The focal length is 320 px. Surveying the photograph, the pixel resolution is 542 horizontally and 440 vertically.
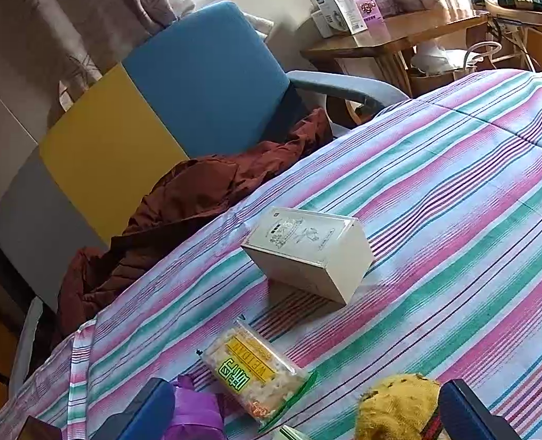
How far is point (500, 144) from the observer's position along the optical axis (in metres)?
0.29

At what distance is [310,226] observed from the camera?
25.9 centimetres

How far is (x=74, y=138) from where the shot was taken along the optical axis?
83.7cm

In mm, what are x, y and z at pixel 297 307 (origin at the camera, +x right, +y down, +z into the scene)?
(22, 76, 270)

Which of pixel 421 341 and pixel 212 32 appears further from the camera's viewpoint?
pixel 212 32

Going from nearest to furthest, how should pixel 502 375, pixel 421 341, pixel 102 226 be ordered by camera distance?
pixel 502 375, pixel 421 341, pixel 102 226

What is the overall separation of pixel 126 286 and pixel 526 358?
1.914 ft

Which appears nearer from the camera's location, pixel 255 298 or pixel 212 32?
pixel 255 298

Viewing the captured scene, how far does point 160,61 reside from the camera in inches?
32.82

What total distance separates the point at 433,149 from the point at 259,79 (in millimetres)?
690

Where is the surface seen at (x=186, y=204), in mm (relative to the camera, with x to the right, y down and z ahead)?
(-150, -31, 551)

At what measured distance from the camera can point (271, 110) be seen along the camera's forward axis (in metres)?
0.93

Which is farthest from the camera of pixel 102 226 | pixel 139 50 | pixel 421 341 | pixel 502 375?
pixel 102 226

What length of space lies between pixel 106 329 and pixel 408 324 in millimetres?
416

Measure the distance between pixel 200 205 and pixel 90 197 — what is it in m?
0.56

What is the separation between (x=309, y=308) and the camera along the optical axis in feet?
0.86

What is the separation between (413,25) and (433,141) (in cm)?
74.8

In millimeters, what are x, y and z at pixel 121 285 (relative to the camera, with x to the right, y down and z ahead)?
(-277, 107, 531)

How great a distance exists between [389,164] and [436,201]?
3.73 inches

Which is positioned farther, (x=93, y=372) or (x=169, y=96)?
(x=169, y=96)

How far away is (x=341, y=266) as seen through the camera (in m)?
0.23

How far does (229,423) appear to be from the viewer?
213 mm

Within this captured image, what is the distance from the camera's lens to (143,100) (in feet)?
2.78
